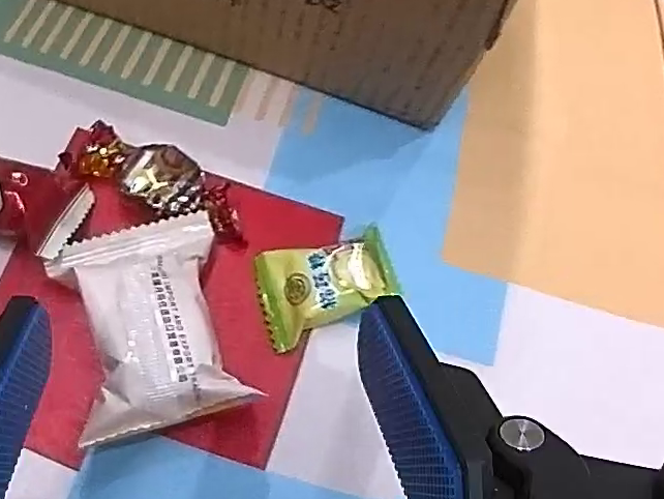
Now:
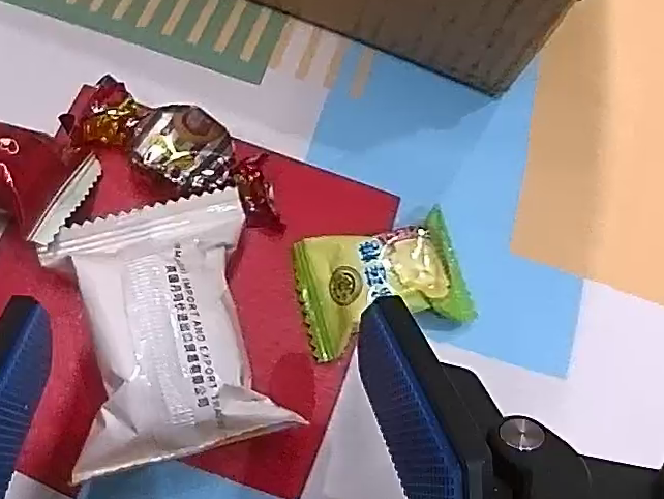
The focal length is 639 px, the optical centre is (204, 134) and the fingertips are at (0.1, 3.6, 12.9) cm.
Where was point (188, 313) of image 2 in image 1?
[169, 309]
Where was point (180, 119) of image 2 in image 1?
[159, 156]
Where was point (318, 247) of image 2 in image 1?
[274, 259]
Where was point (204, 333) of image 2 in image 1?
[182, 325]
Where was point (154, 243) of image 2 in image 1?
[141, 256]
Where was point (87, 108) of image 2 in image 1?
[82, 147]
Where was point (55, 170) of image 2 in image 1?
[57, 198]
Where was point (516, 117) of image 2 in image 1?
[447, 146]
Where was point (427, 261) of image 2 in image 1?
[365, 267]
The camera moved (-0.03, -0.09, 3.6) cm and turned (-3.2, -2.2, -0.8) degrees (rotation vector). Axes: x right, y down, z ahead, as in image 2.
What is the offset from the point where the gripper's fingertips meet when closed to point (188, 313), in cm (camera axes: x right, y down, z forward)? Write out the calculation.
In image 1: (169, 309)
Lens distortion: small
With the camera's turn undone = (169, 309) rotated by (3.2, 2.2, 0.8) degrees = (192, 271)
Disparity in y = 271 - 313 = -42 px
Pixels from centre = 271 - 134 = 137 px
Depth = (focal length * move down - pixels from centre * move ahead) / disparity = (639 * (-0.09) - 137 * 3.6) / (-42) = (-57.51 - 493.2) / (-42) = -550.71 / (-42) = 13.1 cm
Right of the camera = (x - centre x) * depth / focal length = (188 - 204) * 13.1 / 639 = -0.3 cm
Down from the camera = (y - centre y) * depth / focal length = (313 - 134) * 13.1 / 639 = 3.7 cm
Offset = (right, down, depth) - fingertips = (-0.3, 3.7, 13.1) - (0.1, 3.6, 12.9) = (-0.4, 0.1, 0.2) cm
Between the fingers? yes
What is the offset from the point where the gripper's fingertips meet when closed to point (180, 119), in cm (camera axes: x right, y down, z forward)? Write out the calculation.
In image 1: (159, 156)
Lens distortion: small
With the camera's turn undone = (159, 156) rotated by (3.2, 2.2, 0.8) degrees = (184, 120)
Disparity in x = 184 - 180 = 4 px, too small to triangulate
Depth by eye ~ 16.0 cm
Right of the camera = (x - centre x) * depth / focal length = (180 - 204) * 16.0 / 639 = -0.6 cm
Down from the camera = (y - centre y) * depth / focal length = (119 - 134) * 16.0 / 639 = -0.4 cm
Offset = (right, down, depth) - fingertips = (-0.6, -0.4, 16.0) - (0.1, 3.6, 12.9) = (-0.7, -4.0, 3.1) cm
Between the fingers? no
